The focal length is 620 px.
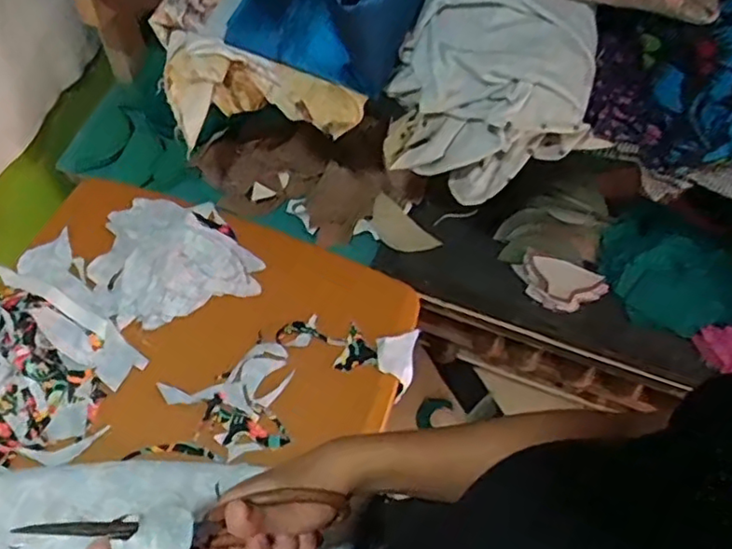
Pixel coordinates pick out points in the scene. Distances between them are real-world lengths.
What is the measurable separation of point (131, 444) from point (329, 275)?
29.7cm

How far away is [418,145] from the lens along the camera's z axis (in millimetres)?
685

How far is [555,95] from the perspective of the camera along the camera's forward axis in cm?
60.7

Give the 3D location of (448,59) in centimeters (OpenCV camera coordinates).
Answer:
(7.6, -20.7, 62.1)

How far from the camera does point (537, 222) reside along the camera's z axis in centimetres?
86.9

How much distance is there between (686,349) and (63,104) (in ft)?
3.252

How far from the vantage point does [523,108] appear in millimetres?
607

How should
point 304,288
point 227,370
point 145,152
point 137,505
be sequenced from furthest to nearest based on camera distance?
point 145,152 > point 304,288 > point 227,370 > point 137,505

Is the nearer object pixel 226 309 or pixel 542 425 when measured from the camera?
pixel 542 425

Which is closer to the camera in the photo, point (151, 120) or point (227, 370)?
point (227, 370)

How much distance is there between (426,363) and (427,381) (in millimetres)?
43

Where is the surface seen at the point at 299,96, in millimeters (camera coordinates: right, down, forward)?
(-73, -188, 656)

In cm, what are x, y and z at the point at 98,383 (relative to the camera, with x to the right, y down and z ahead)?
(-29.1, 11.9, 63.2)

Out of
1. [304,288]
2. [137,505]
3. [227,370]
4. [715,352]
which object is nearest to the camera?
[137,505]

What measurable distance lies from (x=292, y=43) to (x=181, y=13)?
0.420 ft

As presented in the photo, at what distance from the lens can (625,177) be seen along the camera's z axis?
2.929 feet

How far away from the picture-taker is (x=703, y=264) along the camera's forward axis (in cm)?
88.7

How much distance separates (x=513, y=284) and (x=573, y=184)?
181 millimetres

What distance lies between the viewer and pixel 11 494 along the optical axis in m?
0.551

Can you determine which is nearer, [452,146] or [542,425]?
[542,425]

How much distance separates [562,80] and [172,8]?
40.3cm

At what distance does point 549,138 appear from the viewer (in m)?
0.647

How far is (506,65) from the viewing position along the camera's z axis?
0.605 m
